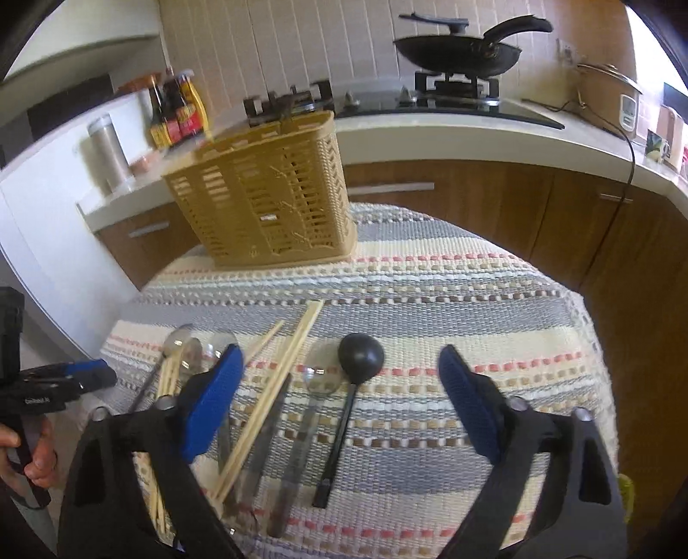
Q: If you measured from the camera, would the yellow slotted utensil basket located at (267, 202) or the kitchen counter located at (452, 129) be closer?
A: the yellow slotted utensil basket
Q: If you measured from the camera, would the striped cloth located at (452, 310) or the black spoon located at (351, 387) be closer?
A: the black spoon
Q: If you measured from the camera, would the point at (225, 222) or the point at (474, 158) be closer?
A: the point at (225, 222)
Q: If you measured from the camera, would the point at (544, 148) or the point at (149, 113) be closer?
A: the point at (544, 148)
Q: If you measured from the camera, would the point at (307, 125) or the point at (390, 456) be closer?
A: the point at (390, 456)
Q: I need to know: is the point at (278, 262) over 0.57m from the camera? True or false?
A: false
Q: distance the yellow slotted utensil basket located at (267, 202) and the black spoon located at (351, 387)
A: 0.179m
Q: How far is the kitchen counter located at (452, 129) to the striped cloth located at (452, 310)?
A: 0.237m
